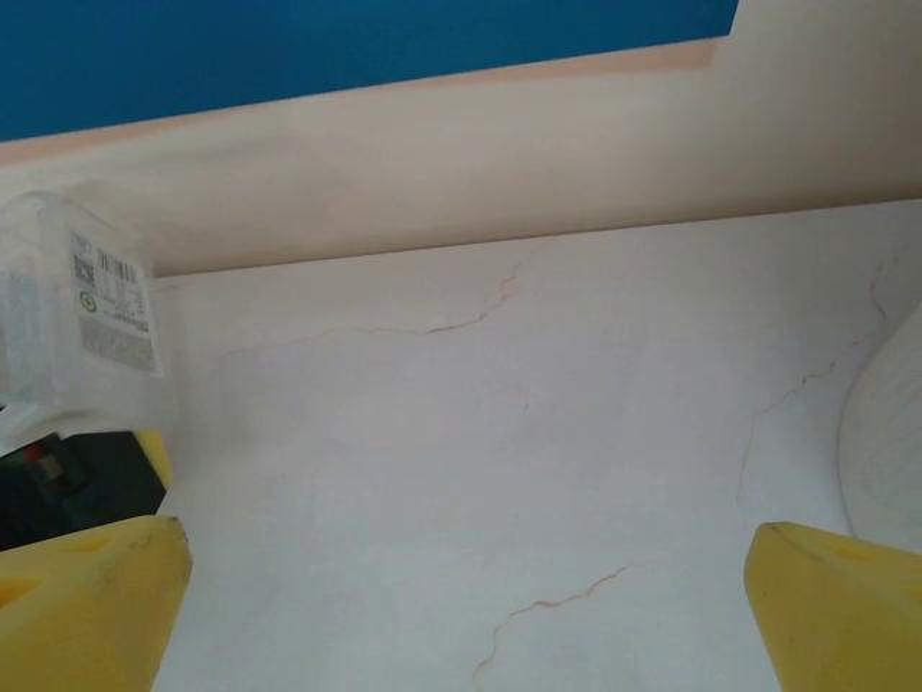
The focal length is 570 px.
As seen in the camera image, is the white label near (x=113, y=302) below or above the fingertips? above
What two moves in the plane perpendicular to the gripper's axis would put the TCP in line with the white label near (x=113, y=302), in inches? 8.4 left, then 2.3 down
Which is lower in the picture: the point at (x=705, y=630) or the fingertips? the point at (x=705, y=630)
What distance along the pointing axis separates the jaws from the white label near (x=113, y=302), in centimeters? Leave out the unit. 24.7
